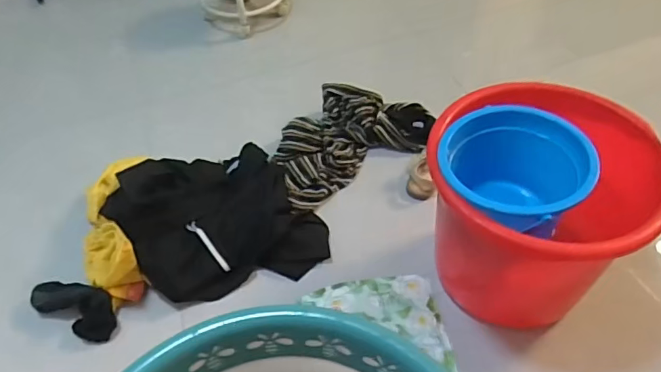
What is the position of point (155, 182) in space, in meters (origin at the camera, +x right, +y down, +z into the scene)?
(-0.345, -0.007, 0.978)

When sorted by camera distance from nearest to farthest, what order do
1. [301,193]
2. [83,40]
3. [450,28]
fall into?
[301,193], [83,40], [450,28]

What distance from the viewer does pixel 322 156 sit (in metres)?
1.12

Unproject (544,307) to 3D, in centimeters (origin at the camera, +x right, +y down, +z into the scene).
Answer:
(34.8, 19.8, 81.5)

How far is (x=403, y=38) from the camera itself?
7.077 feet

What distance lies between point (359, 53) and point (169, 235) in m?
1.40

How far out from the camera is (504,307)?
84.7 centimetres

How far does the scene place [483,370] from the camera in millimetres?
820

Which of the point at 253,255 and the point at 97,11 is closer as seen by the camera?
the point at 253,255

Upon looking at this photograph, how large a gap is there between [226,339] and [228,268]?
1.506ft

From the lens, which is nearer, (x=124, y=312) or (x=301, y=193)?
(x=124, y=312)

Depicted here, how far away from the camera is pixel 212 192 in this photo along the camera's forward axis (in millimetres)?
1006

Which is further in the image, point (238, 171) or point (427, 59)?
point (427, 59)

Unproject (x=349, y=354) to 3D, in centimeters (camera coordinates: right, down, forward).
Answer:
(1.8, 16.1, 47.7)

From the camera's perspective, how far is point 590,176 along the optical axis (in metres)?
0.66

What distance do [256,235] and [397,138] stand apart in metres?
0.41

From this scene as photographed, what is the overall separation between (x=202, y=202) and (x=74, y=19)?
1277 mm

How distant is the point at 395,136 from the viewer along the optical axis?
1.15 metres

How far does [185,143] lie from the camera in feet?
4.03

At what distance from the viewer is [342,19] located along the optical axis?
79.33 inches

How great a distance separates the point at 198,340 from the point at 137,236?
50.5 centimetres

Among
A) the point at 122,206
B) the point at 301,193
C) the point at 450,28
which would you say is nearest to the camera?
the point at 122,206

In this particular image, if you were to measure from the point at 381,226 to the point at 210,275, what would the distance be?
1.212ft
